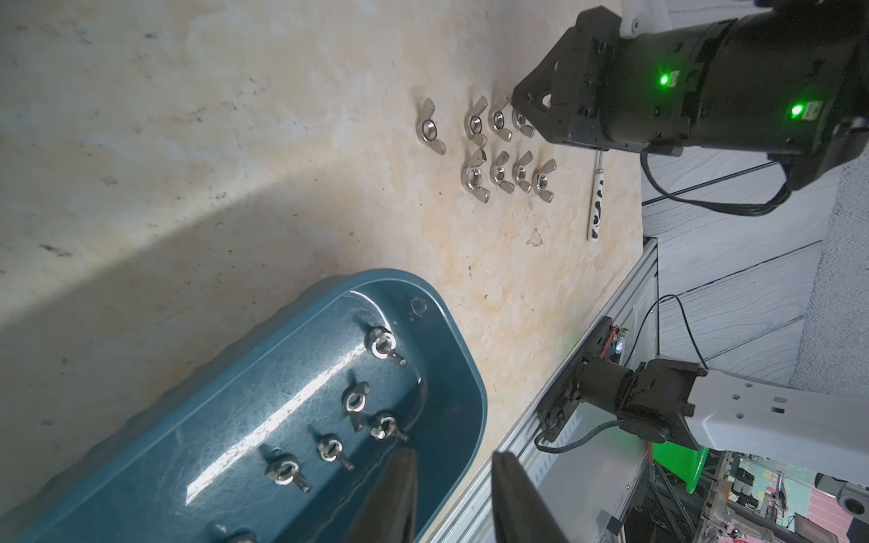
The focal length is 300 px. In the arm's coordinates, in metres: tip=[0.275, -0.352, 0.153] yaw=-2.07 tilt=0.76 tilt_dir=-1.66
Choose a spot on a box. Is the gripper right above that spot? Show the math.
Box: at (469, 376)
Where the gripper would land: (307, 339)
Offset right in the picture ≈ 0.086 m
Offset up in the picture ≈ -0.030 m
Picture right, in the arm's axes = (cos(yaw), sin(yaw)) = (cos(-2.07), sin(-2.07)) = (-0.479, -0.878)
Picture up, in the arm's axes = (-sin(yaw), cos(yaw)) = (0.878, -0.479)
Move = offset right × picture right + offset up × picture up = 0.086 × (-0.479, -0.878) + (-0.030) × (0.878, -0.479) = (-0.068, -0.061) m
Goal = tip + move = (0.275, -0.352) + (-0.068, -0.061) = (0.207, -0.413) m
Length of the move = √((-0.068)² + (-0.061)²) = 0.091 m
Lined up (within 0.02 m)? 0.091 ≥ 0.02, so no
